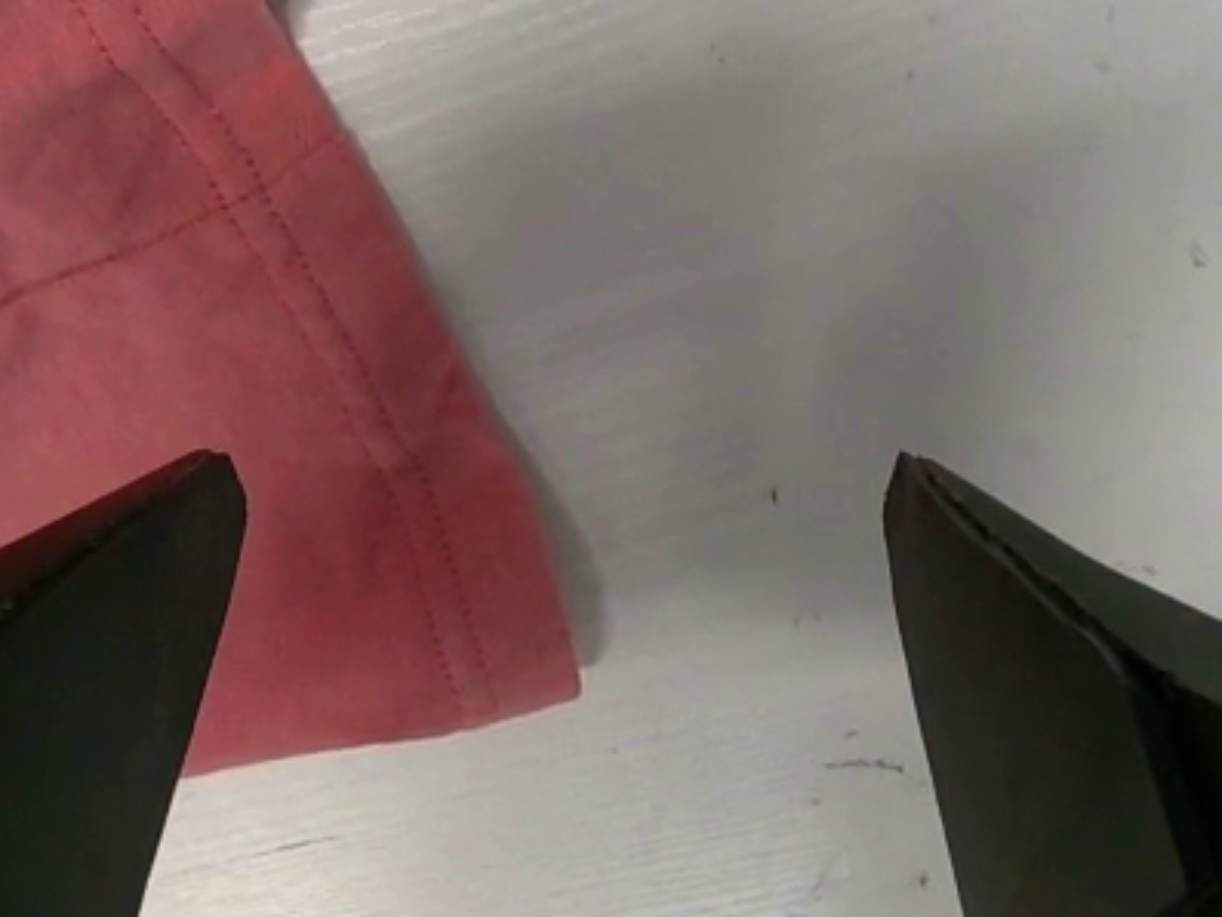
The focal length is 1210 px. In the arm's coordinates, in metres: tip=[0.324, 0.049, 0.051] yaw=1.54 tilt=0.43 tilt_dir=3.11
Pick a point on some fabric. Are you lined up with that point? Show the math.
Fabric: pixel (7, 220)
Spot straight below the gripper: (573, 337)
Error right in the picture: about -0.079 m
Error up in the picture: about 0.024 m
Picture right, in the arm's axes = (cos(yaw), sin(yaw)) = (cos(1.54), sin(1.54)) = (0.031, 1.000)
Picture up, in the arm's axes = (-sin(yaw), cos(yaw)) = (-1.000, 0.031)
Move = error right * picture right + error up * picture up = -0.079 * (0.031, 1.000) + 0.024 * (-1.000, 0.031) = (-0.026, -0.078) m
Target = tip + move = (0.324, 0.049) + (-0.026, -0.078) = (0.298, -0.029) m
Distance to move = sqrt((-0.026)^2 + (-0.078)^2) = 0.082 m
Lined up (within 0.02 m)? 0.082 >= 0.02, so no
